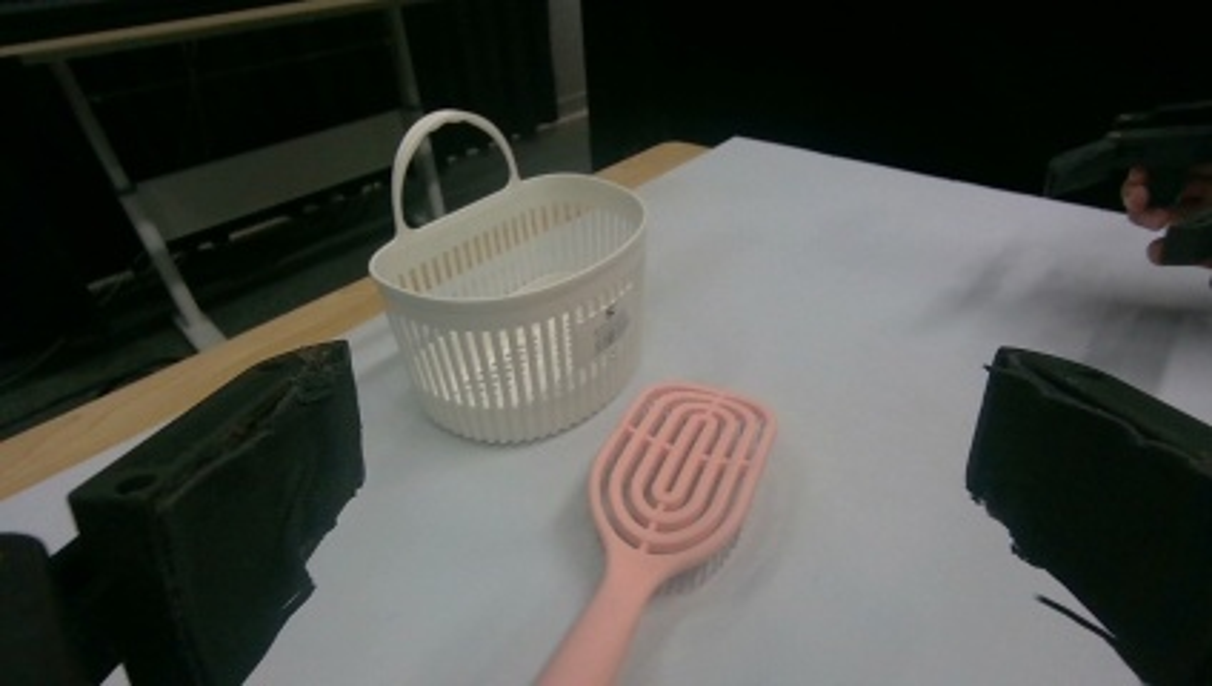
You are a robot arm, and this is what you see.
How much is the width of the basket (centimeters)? About 15.0 cm.
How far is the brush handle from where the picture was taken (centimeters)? About 22.2 cm.
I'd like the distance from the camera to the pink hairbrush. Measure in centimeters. About 29.3 cm.
